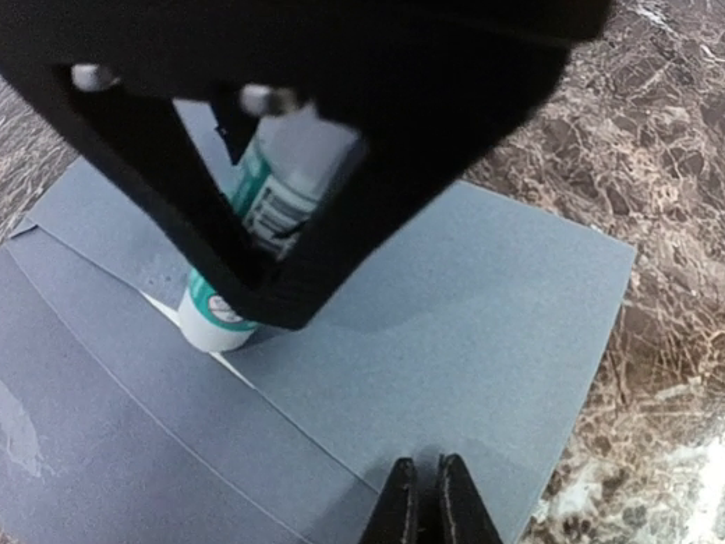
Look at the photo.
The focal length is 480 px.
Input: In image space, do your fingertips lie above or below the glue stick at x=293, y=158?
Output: In the photo, the fingertips are below the glue stick at x=293, y=158.
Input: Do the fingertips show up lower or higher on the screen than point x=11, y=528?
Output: The fingertips are higher in the photo.
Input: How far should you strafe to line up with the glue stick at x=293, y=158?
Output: For the glue stick at x=293, y=158: 2.1 centimetres to the left.
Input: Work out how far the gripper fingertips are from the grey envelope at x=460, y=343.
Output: 3.4 centimetres in a straight line.
